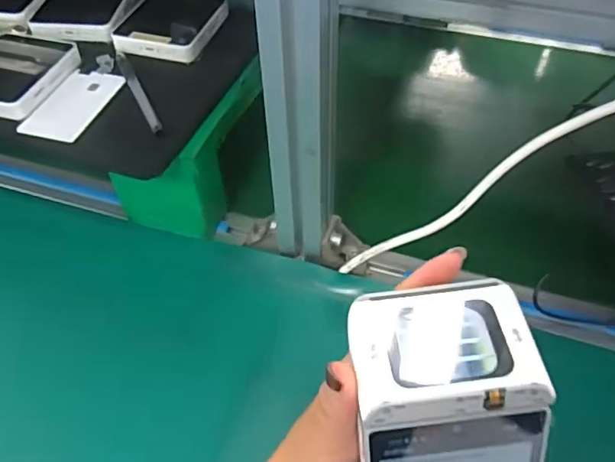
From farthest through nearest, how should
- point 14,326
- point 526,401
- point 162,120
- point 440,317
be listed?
point 14,326
point 162,120
point 440,317
point 526,401

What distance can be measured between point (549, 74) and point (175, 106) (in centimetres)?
58.2

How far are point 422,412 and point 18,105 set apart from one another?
0.408 meters

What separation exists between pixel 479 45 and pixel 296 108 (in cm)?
54.2

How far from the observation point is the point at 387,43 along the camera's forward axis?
2.788ft

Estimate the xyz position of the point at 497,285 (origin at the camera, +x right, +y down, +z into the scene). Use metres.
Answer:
(0.088, 0.025, 0.253)

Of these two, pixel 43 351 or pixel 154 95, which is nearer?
pixel 154 95

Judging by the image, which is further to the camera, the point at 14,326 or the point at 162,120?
the point at 14,326

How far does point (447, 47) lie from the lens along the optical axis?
2.687 ft

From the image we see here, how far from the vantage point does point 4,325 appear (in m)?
0.641

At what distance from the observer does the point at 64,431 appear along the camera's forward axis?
691 mm

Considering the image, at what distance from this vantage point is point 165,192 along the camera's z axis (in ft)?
1.557

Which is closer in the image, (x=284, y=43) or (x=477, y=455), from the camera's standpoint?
(x=477, y=455)

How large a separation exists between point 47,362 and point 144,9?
17.17 inches

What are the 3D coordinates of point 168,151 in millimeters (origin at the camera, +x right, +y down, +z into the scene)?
(-113, -64, 444)

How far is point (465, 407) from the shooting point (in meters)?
0.224

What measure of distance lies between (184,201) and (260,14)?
0.664 ft

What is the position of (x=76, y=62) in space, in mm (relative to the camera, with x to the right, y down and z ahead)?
(-213, -155, 505)

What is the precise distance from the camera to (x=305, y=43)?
1.080 ft

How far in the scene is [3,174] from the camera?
0.639 metres

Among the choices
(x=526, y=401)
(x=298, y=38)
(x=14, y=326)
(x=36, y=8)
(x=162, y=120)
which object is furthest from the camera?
(x=14, y=326)

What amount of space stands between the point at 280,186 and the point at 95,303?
412mm

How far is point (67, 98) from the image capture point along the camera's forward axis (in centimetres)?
47.7
